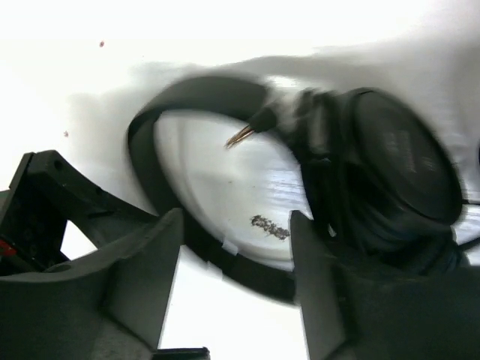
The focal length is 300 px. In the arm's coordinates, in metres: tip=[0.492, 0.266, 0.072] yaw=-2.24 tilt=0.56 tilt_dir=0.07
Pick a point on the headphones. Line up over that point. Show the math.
Headphones: at (380, 179)
Going straight down, the gripper lands at: (268, 175)
Gap right in the image ~ 0.061 m
Gap up in the image ~ 0.037 m
Image right, in the arm's axes = (cos(yaw), sin(yaw)) = (cos(-2.24), sin(-2.24)) = (-0.620, -0.784)
Image up, in the arm's axes = (-sin(yaw), cos(yaw)) = (0.784, -0.620)
Move = gap right * image right + gap up * image up = 0.061 * (-0.620, -0.784) + 0.037 * (0.784, -0.620) = (-0.009, -0.071) m
Goal = tip + move = (0.492, 0.266) + (-0.009, -0.071) = (0.483, 0.195) m
Length of the move = sqrt((-0.009)**2 + (-0.071)**2) = 0.072 m
Lined up before moving (within 0.02 m)? 0.072 >= 0.02, so no
